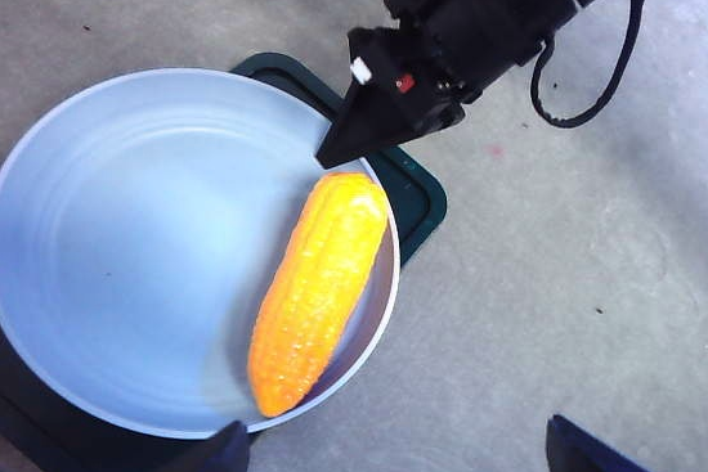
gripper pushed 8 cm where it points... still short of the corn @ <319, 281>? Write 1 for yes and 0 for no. 1
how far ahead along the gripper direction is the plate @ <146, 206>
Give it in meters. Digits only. 0.221
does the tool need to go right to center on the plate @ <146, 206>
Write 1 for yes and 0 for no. 0
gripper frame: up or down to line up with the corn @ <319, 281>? down
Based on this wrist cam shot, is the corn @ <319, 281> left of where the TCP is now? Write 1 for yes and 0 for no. 1
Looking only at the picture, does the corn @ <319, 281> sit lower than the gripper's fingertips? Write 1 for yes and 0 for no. 0
